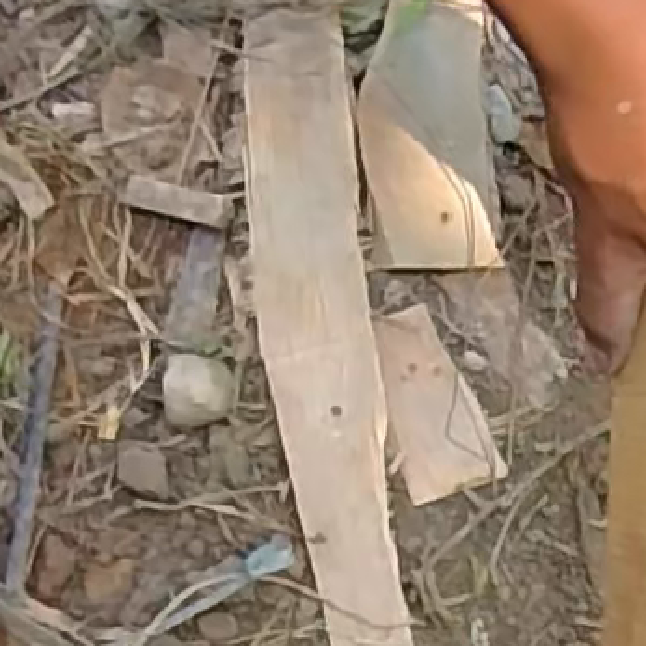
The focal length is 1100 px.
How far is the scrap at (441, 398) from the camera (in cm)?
48.8
